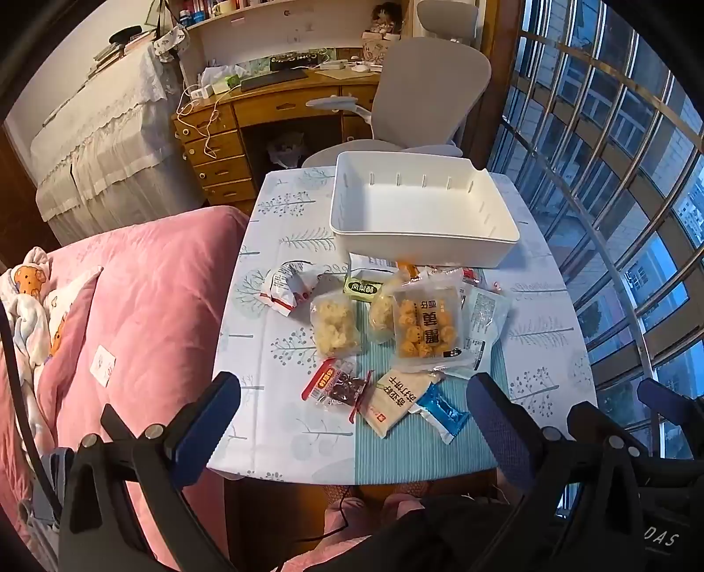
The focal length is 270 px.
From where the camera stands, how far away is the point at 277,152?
141.6cm

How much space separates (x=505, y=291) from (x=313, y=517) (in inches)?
38.17

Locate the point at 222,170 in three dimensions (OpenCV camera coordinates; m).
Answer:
(-0.677, -0.677, 1.206)

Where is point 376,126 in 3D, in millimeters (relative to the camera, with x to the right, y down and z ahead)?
(110, -712, 962)

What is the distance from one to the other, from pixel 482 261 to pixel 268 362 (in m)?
0.38

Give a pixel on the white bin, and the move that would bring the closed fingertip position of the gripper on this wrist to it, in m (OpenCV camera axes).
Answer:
(423,207), offset (0.150, -0.222, 0.394)

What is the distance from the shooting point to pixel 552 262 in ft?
1.49

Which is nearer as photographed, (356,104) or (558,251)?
(356,104)

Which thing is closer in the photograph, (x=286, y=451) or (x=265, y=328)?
(x=286, y=451)

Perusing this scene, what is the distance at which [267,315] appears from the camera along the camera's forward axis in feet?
1.35

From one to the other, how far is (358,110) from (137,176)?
1187 millimetres

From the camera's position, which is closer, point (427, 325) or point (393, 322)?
point (427, 325)

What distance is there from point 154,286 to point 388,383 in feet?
2.14

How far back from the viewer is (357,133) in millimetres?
1093

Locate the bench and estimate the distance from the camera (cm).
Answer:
(282, 423), 32.8 cm

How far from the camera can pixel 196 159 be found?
1104mm

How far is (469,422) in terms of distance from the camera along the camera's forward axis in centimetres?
31.8

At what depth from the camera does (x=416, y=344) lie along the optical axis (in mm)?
323

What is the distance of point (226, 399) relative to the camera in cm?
9.1
